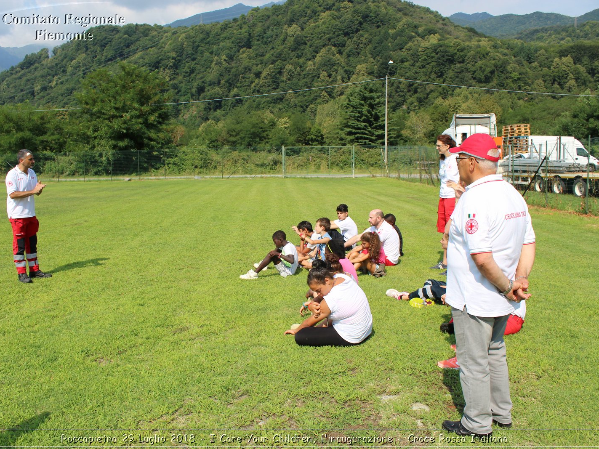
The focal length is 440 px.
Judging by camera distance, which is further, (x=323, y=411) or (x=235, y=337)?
(x=235, y=337)

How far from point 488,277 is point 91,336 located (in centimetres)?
419

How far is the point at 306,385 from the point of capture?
3867 millimetres

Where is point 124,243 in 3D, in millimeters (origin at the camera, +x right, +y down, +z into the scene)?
(-4089, 452, 10201)

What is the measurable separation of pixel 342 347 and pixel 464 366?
1701 mm

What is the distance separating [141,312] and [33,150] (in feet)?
170

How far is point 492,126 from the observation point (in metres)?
25.5

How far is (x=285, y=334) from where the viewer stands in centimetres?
494

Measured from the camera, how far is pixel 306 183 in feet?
104

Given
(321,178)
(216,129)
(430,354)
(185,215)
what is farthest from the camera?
(216,129)

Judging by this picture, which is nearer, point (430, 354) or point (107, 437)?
point (107, 437)

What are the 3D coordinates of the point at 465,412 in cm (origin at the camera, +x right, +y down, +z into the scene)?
(117, 132, 315)

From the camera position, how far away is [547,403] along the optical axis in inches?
142

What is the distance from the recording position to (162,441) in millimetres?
3130

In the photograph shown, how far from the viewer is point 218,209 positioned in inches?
653

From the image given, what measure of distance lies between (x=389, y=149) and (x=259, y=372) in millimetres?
37080

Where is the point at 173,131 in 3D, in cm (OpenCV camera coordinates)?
(-1577, -1156, 5461)

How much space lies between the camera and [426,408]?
360 centimetres

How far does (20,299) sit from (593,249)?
10568 mm

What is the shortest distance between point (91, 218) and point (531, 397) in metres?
14.0

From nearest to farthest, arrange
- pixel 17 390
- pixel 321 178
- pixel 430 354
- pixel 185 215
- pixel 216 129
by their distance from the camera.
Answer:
pixel 17 390, pixel 430 354, pixel 185 215, pixel 321 178, pixel 216 129

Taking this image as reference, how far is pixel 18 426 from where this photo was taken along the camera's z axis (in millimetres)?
3263

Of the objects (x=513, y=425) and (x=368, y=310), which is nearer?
(x=513, y=425)
